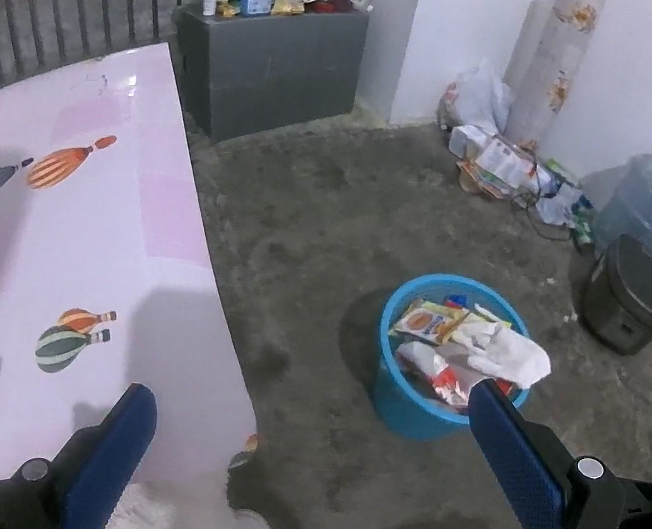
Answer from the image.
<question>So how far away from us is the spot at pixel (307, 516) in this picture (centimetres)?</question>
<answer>about 51.3 cm</answer>
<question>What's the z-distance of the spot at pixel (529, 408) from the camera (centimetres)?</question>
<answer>about 67.3 cm</answer>
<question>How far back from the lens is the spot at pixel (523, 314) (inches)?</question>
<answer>about 33.1 in</answer>
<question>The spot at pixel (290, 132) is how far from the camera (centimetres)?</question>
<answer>about 127.3 cm</answer>
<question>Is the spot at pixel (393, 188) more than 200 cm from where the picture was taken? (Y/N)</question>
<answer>N</answer>
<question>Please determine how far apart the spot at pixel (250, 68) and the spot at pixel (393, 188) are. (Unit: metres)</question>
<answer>about 0.573 m</answer>
